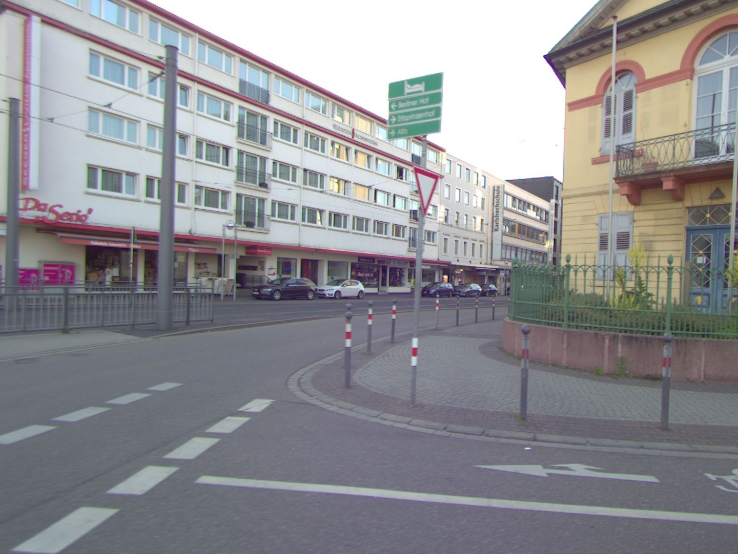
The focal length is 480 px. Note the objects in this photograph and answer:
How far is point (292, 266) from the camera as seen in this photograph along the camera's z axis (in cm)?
3792

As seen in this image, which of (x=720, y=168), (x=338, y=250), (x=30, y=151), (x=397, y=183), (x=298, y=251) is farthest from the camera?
(x=397, y=183)

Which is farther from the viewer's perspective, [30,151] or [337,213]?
[337,213]

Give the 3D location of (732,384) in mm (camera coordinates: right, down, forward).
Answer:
(5160, 1464, 6377)

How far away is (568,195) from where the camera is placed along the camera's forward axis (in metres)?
15.6

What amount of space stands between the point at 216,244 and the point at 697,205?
2717cm

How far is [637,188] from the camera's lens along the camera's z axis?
13.7 m

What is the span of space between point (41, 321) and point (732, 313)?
48.0 feet

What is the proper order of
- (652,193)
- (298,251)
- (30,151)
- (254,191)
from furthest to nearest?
(298,251)
(254,191)
(30,151)
(652,193)

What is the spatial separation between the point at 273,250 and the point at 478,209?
3529cm

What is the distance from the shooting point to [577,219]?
15286 millimetres

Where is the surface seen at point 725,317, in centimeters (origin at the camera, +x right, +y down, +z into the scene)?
(564, 62, 713)

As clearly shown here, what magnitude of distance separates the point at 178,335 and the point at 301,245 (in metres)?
25.9

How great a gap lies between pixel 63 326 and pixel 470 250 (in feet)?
181

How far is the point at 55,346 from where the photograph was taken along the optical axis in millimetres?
8655

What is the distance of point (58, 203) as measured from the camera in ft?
77.9

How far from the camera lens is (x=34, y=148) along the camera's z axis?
23919 millimetres

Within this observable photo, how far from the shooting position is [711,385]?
634 centimetres

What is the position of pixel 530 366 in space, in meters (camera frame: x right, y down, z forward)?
(2.59, 1.37, 7.49)

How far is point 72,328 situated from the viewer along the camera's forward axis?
35.1ft

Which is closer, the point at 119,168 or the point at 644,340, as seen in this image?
the point at 644,340

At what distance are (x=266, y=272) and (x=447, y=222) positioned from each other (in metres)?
27.4

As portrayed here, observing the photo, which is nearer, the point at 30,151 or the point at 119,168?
the point at 30,151
